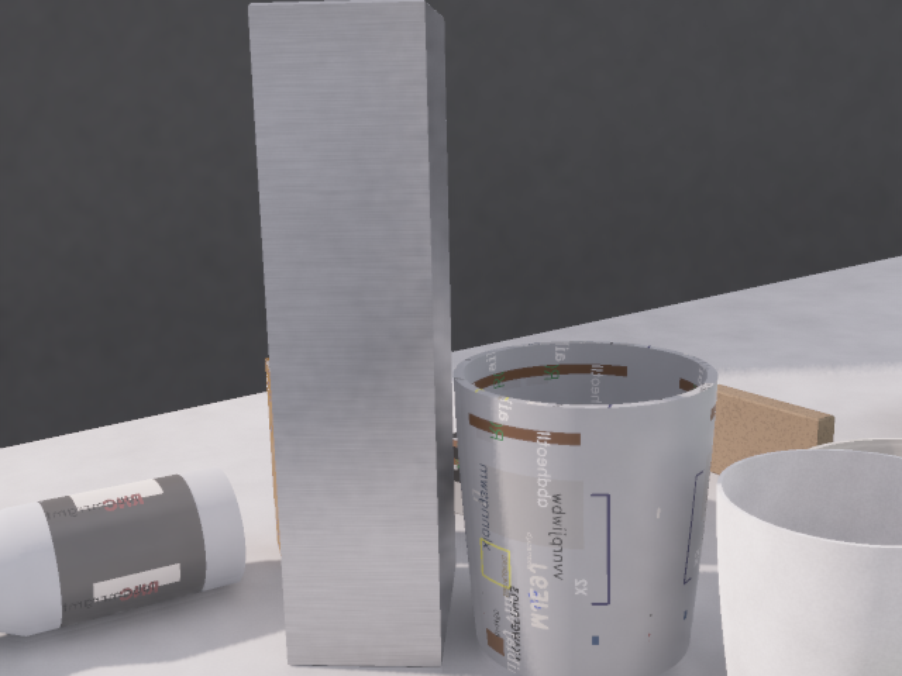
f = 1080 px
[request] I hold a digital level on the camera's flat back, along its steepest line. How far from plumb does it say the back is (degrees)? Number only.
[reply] 13
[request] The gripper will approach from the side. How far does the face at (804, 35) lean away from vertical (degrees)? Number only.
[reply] 0
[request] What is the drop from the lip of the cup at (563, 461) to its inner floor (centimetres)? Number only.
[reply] 8.7
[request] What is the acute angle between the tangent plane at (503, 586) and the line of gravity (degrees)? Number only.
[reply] 5
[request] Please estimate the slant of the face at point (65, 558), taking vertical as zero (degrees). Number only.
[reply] 25
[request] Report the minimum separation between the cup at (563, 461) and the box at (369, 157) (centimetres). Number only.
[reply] 0.4
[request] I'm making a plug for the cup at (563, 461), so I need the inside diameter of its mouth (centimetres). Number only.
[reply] 7.9
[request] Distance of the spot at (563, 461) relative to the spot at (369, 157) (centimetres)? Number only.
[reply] 10.5
